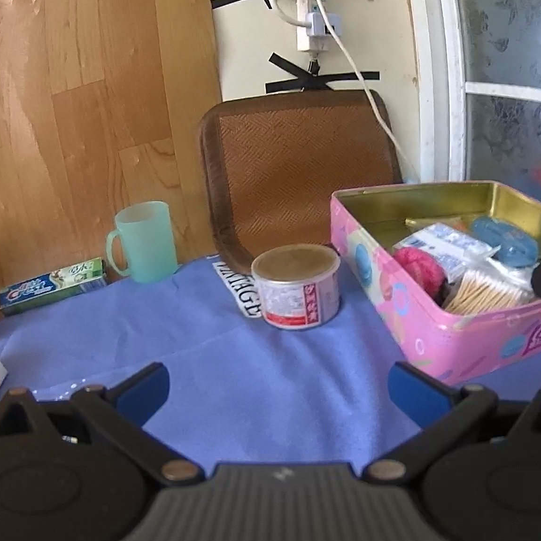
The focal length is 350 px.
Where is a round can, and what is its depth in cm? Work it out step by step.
Position in the image: (297, 278)
Edges: (258, 293), (337, 280)
Apparent size = sqrt((337 - 258)**2 + (293 - 280)**2) = 80 px
Real size ~ 7.3 cm
Distance = focal length * real size / apparent size = 350 * 7.3 / 80 = 31.9 cm
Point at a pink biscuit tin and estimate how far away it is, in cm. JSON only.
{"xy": [453, 348], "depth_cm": 22.3}
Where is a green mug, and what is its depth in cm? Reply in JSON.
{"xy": [143, 225], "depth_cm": 42.6}
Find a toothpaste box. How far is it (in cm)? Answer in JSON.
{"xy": [46, 289], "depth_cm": 43.5}
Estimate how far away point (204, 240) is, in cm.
55.5
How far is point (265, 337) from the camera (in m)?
0.318
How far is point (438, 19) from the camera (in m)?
0.491
